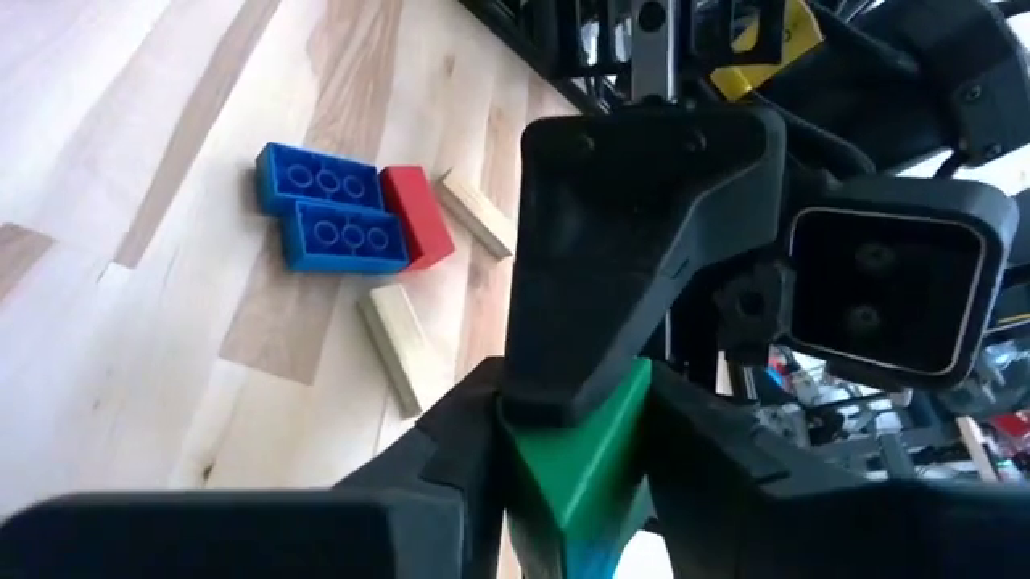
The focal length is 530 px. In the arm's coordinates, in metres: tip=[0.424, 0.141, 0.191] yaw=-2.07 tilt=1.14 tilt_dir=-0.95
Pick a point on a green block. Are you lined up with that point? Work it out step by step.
Green block: pixel (581, 500)
Going straight down, the gripper lands at: (246, 514)
Gap right in the picture: about -0.022 m (measured in the arm's xy plane; from this camera angle, the point appears right of the landing spot)
Gap up in the picture: about -0.030 m (measured in the arm's xy plane; from this camera angle, the point appears above the landing spot)
Picture right, in the arm's axes = (cos(yaw), sin(yaw)) = (cos(-2.07), sin(-2.07)) = (-0.479, -0.878)
Picture up, in the arm's axes = (-sin(yaw), cos(yaw)) = (0.878, -0.479)
Move = gap right * picture right + gap up * picture up = -0.022 * (-0.479, -0.878) + (-0.030) * (0.878, -0.479) = (-0.016, 0.034) m
Goal = tip + move = (0.424, 0.141) + (-0.016, 0.034) = (0.408, 0.175) m
Distance to move = sqrt((-0.016)^2 + 0.034^2) = 0.038 m
Lined up (within 0.02 m)? 0.038 >= 0.02, so no
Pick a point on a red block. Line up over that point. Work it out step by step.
Red block: pixel (409, 198)
Going straight down, the gripper lands at: (246, 514)
Gap right in the picture: about 0.031 m
Gap up in the picture: about 0.181 m
Picture right, in the arm's axes = (cos(yaw), sin(yaw)) = (cos(-2.07), sin(-2.07)) = (-0.479, -0.878)
Picture up, in the arm's axes = (-sin(yaw), cos(yaw)) = (0.878, -0.479)
Move = gap right * picture right + gap up * picture up = 0.031 * (-0.479, -0.878) + 0.181 * (0.878, -0.479) = (0.144, -0.114) m
Goal = tip + move = (0.424, 0.141) + (0.144, -0.114) = (0.568, 0.027) m
Distance to move = sqrt(0.144^2 + (-0.114)^2) = 0.184 m
Lined up before the move (within 0.02 m)? 0.184 >= 0.02, so no
